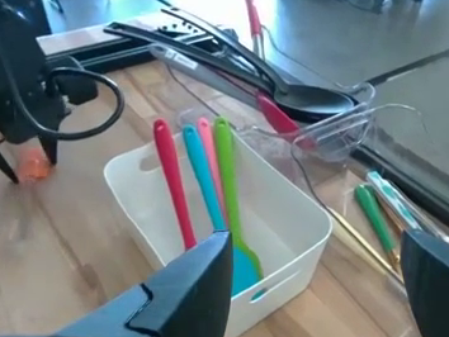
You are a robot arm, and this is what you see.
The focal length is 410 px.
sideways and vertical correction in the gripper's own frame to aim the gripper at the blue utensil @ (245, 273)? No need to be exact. left by 5 cm, down by 15 cm
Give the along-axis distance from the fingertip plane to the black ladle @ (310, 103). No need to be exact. around 38 cm
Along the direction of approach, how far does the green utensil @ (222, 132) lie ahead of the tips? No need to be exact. around 33 cm
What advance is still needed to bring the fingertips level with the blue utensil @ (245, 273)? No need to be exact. around 22 cm
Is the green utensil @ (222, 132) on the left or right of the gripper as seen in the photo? left
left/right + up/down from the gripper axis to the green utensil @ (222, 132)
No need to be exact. left by 8 cm, down by 5 cm
